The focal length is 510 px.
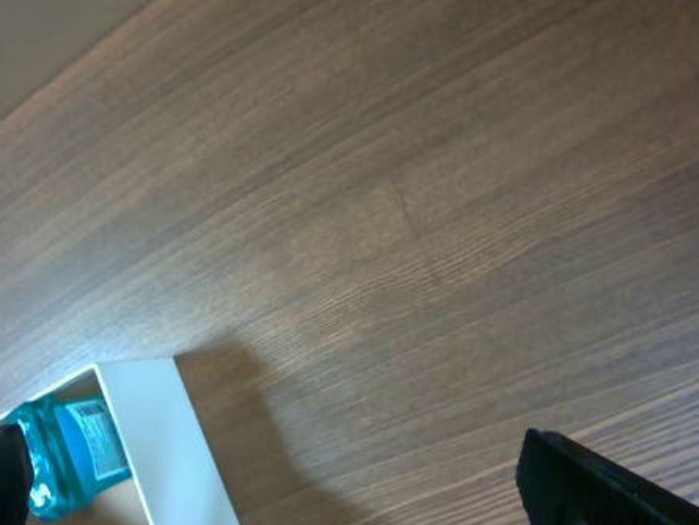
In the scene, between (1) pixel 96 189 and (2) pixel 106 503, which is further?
(1) pixel 96 189

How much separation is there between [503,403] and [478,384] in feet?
0.066

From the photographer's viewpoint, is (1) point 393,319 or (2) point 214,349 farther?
(2) point 214,349

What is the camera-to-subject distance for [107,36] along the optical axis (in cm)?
48.7

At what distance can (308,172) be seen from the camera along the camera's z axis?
0.421 metres

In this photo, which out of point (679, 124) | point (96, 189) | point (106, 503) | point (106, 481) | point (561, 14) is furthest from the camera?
point (96, 189)

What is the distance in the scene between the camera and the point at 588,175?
37.6 cm

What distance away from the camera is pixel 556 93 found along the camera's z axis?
0.388 m

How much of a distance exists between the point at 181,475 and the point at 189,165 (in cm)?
25.9

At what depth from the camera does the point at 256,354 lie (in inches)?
16.16

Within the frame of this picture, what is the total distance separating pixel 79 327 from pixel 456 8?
428 mm

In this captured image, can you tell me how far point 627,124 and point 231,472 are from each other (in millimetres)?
390

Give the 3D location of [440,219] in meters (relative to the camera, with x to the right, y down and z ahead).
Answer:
(0.067, -0.032, 0.394)

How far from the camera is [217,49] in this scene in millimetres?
456

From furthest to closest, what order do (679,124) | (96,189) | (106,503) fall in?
1. (96,189)
2. (106,503)
3. (679,124)

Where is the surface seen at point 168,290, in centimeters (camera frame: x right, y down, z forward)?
(-16.0, 2.4, 43.5)

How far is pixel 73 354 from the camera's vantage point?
1.473ft

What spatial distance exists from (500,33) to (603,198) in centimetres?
14.6

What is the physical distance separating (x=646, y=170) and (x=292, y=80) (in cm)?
27.3

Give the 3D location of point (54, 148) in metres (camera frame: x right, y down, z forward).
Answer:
(-0.300, -0.116, 0.484)

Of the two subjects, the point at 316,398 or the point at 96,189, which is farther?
the point at 96,189

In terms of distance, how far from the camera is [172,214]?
1.459 feet

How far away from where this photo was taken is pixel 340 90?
0.425m
